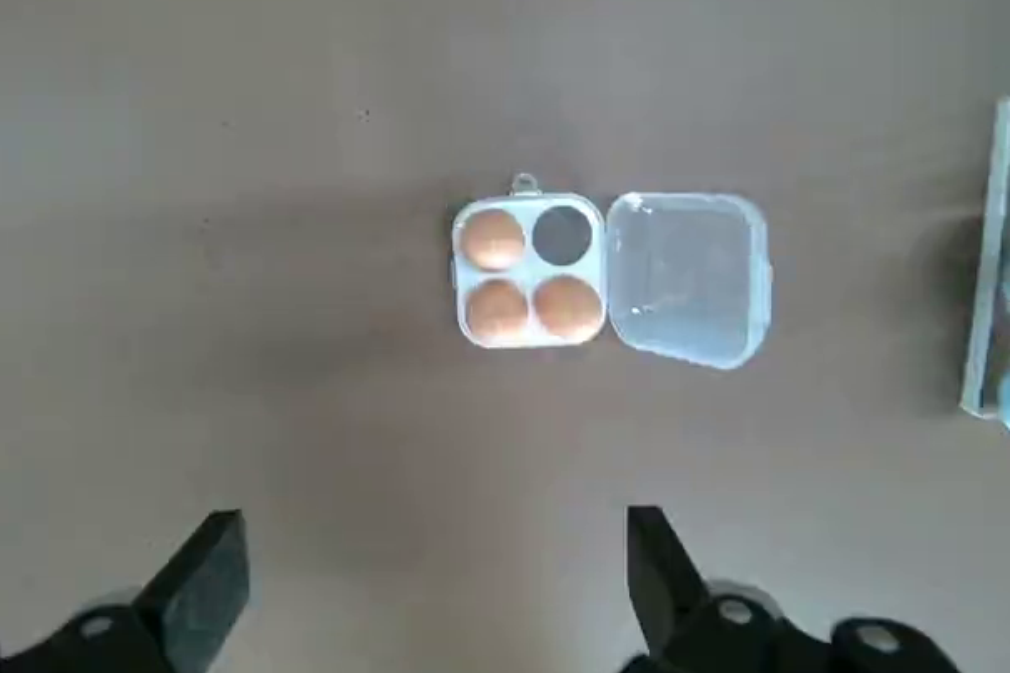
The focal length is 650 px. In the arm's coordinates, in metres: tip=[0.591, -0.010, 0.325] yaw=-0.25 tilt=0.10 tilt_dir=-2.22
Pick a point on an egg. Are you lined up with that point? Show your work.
Egg: pixel (493, 236)
Where the gripper would land: (484, 275)
Offset right in the image ≈ 0.007 m
Offset up in the image ≈ 0.026 m
Image right, in the arm's axes = (cos(yaw), sin(yaw)) = (cos(-0.25), sin(-0.25)) = (0.969, -0.247)
Image up, in the arm's axes = (-sin(yaw), cos(yaw)) = (0.247, 0.969)
Move = offset right × image right + offset up × image up = 0.007 × (0.969, -0.247) + 0.026 × (0.247, 0.969) = (0.013, 0.023) m
New position = tip + move = (0.591, -0.010) + (0.013, 0.023) = (0.604, 0.013) m
Distance to move = √(0.013² + 0.023²) = 0.026 m
Lined up (within 0.02 m)? 0.026 ≥ 0.02, so no
